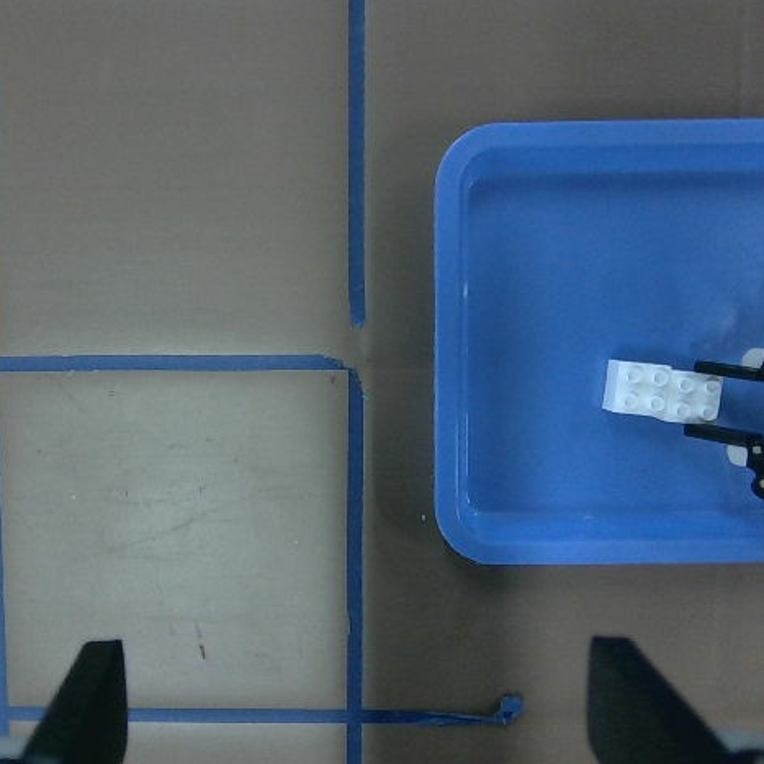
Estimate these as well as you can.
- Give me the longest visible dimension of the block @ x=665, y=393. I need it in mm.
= 69
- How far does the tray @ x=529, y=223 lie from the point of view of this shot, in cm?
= 48
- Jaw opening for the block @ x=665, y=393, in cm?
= 3
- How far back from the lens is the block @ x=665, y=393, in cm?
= 47
